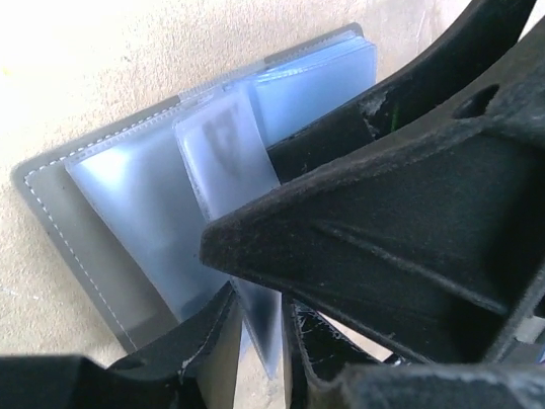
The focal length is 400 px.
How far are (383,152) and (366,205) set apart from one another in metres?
0.01

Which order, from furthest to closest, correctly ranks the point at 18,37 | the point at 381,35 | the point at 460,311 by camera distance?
the point at 381,35 > the point at 18,37 > the point at 460,311

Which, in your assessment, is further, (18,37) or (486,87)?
(18,37)

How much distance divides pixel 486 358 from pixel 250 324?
74 millimetres

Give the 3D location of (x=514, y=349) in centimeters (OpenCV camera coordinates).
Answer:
(6.3, 3.8, 9.8)

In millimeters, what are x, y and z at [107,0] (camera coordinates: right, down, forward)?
(-52, -65, 129)

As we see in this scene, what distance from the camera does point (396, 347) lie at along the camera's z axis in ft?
0.32

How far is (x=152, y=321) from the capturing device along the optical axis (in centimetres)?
15.5

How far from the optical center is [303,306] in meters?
0.11

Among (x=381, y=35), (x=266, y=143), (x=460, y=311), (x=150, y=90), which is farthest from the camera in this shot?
(x=381, y=35)

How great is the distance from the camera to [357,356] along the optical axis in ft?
0.25

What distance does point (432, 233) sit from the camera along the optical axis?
9.0cm

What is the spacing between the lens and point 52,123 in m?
0.13

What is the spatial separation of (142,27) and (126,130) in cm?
3.5

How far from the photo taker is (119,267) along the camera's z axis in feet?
0.47

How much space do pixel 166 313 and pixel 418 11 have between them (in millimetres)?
198

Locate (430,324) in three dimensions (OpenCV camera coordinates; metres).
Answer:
(0.040, 0.031, 0.098)

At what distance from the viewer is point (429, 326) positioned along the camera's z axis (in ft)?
0.32

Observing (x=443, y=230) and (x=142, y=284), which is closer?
(x=443, y=230)

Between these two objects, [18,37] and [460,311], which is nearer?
[460,311]

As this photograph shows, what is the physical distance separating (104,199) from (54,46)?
0.160 ft

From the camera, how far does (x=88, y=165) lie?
12.8 centimetres

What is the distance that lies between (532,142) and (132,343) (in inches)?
5.73
